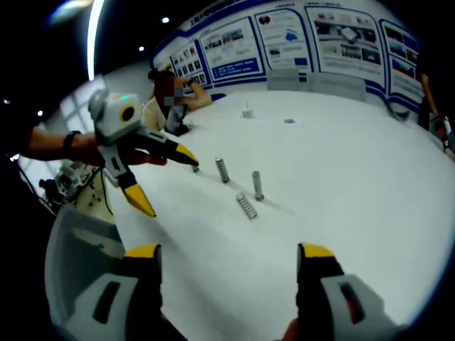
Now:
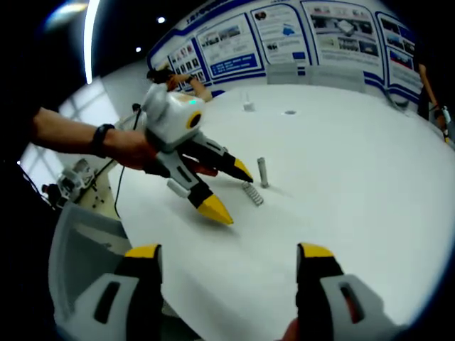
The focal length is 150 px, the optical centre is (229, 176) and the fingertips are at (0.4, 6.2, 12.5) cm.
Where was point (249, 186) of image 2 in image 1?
[243, 198]
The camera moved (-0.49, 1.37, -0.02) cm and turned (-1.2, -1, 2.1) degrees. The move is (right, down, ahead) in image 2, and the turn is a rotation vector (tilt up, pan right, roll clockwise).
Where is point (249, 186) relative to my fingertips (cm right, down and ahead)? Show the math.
Same point in image 1: (243, 198)
Lens distortion: small
Without the rotation = (243, 198) rotated by (1.2, 1, -2.1) degrees = (246, 194)
Shift in y = 194 - 186 = 8 px, too small to triangulate
Estimated depth ≈ 25.8 cm
Right of the camera = (x - centre x) × depth / focal length = (249 - 229) × 25.8 / 150 = 3.4 cm
Down from the camera = (y - centre y) × depth / focal length = (186 - 176) × 25.8 / 150 = 1.7 cm
Offset = (right, down, depth) - fingertips = (3.4, 1.7, 25.8) - (0.4, 6.2, 12.5) = (3.0, -4.5, 13.3) cm
Between the fingers? no
